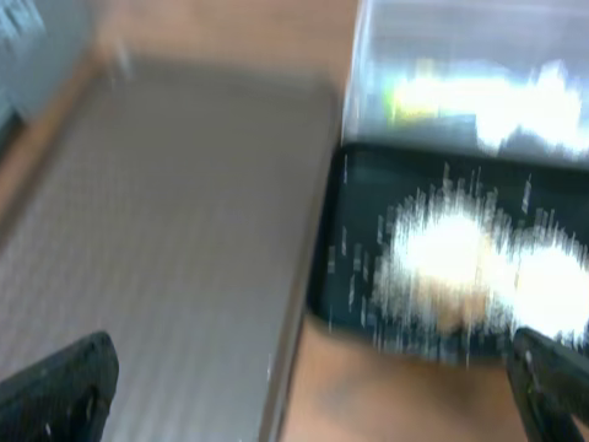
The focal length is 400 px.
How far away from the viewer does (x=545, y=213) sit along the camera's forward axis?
36.1cm

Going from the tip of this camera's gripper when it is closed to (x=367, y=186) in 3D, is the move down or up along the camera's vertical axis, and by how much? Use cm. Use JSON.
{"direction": "up", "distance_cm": 6.8}

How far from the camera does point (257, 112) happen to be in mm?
437

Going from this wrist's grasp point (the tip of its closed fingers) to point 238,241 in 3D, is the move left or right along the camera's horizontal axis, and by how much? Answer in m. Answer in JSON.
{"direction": "left", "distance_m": 0.053}

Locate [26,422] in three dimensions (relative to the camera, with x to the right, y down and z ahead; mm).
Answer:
(-48, 36, 71)

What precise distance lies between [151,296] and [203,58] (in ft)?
0.980

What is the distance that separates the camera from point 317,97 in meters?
0.442

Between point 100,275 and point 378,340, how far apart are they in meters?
0.248

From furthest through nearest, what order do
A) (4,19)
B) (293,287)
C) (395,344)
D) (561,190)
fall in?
(4,19), (561,190), (293,287), (395,344)

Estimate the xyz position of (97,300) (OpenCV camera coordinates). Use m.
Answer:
(-0.170, 0.068, 0.346)

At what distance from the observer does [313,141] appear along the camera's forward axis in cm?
41.3

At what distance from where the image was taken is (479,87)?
1.285 ft

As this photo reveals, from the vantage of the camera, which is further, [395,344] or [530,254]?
[530,254]

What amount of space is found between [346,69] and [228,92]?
0.458ft

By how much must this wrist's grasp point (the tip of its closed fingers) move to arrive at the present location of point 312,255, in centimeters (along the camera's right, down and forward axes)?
(1.3, -0.5, 24.0)

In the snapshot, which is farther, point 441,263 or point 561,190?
point 561,190

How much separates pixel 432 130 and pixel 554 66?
0.139m

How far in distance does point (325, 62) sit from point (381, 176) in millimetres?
173

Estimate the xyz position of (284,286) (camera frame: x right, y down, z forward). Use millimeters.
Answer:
(-9, 56, 342)

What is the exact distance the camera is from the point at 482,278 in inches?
13.17

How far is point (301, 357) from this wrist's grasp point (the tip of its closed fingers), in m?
0.233

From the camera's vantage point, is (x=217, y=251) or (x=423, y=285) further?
(x=217, y=251)

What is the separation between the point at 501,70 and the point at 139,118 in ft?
1.273

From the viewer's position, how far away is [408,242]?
0.354 meters

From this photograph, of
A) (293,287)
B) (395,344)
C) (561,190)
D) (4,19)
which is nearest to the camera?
(395,344)

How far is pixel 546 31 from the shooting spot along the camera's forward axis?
1.199 feet

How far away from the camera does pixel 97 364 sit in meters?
0.092
